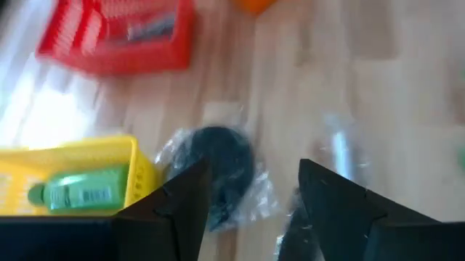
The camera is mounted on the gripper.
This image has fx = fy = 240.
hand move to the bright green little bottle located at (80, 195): 134 millimeters to the left, 57 millimeters down, 62 millimeters forward
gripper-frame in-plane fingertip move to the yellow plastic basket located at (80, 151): 129 millimeters to the left, 20 millimeters down
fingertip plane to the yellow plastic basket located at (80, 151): 67 millimeters
